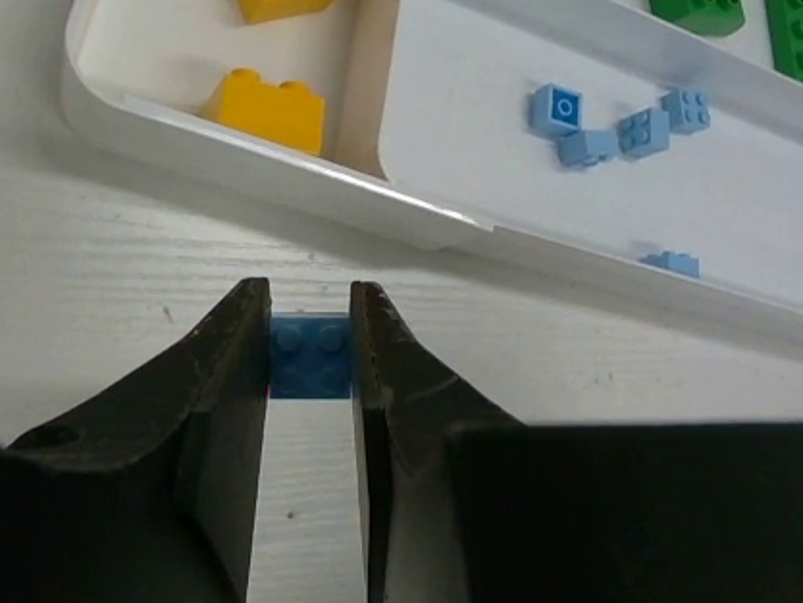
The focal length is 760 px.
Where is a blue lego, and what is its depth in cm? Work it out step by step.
Position in the image: (644, 131)
Opposite edges: (638, 111), (651, 156)
Apparent size = √((651 - 638)² + (156 - 111)²) = 47 px
Physical size ≈ 1.9 cm
Depth = focal length × physical size / apparent size = 760 × 1.9 / 47 = 30.7 cm
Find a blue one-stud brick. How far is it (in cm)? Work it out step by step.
Position in the image: (310, 343)
Opposite edges: (310, 314), (310, 397)
Apparent size = 397 - 314 = 83 px
Physical size ≈ 1.5 cm
Depth = focal length × physical size / apparent size = 760 × 1.5 / 83 = 13.7 cm
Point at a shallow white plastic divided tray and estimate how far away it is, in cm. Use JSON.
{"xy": [790, 199], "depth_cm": 35.2}
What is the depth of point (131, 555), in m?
0.054
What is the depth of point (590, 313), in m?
0.295
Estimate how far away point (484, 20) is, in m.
0.299
